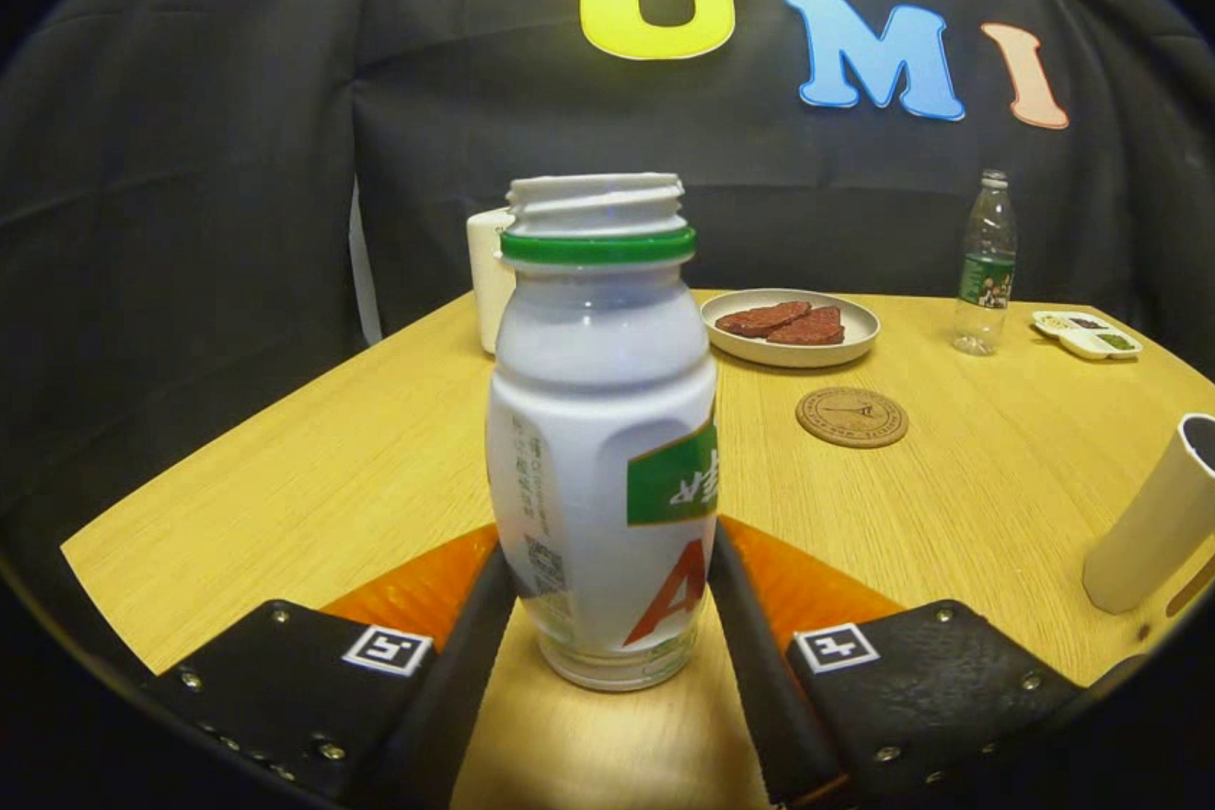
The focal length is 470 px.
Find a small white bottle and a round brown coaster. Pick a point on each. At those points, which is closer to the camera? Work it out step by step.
Small white bottle: at (604, 369), depth ≈ 8.4 cm
Round brown coaster: at (848, 417), depth ≈ 31.5 cm
Compare the depths: 8.4 < 31.5
Answer: small white bottle
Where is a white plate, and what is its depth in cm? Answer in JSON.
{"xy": [758, 352], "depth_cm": 41.0}
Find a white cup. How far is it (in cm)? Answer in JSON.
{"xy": [496, 280], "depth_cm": 40.6}
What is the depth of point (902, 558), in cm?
17.1
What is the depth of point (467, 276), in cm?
80.4
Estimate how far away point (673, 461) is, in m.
0.091
